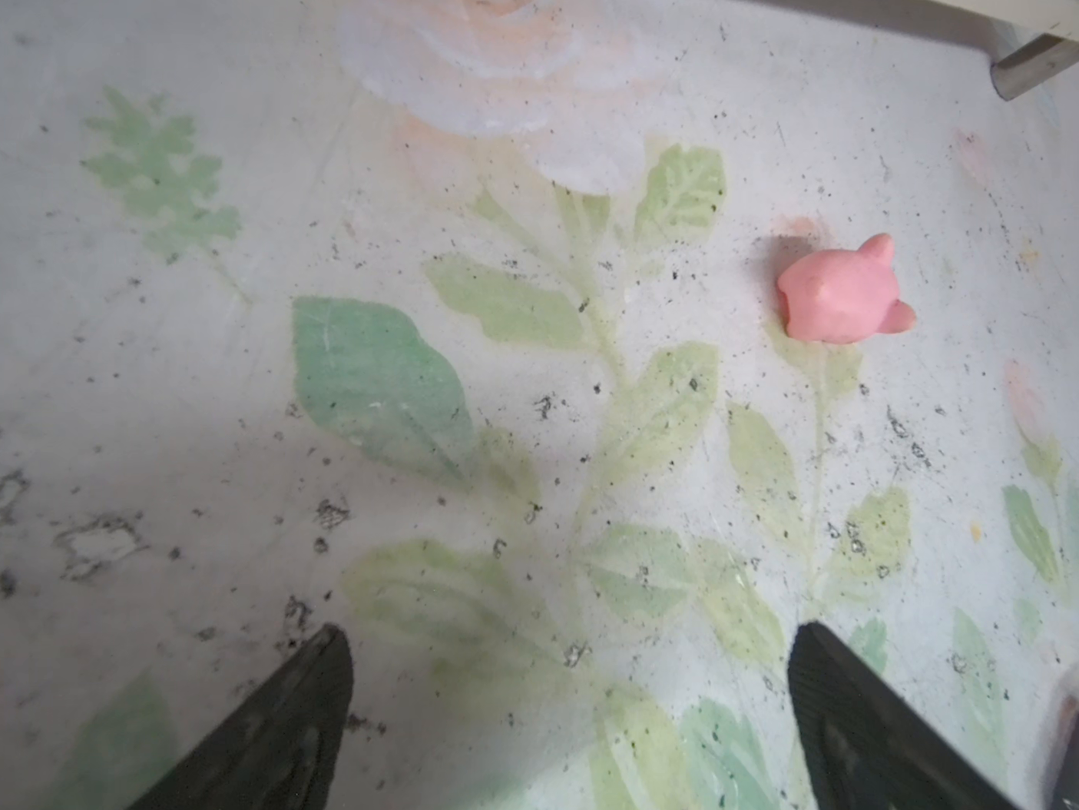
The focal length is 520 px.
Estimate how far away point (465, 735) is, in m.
0.114
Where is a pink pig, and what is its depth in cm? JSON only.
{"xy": [836, 290], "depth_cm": 17.0}
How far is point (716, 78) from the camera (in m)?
0.198
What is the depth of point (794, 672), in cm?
9.7
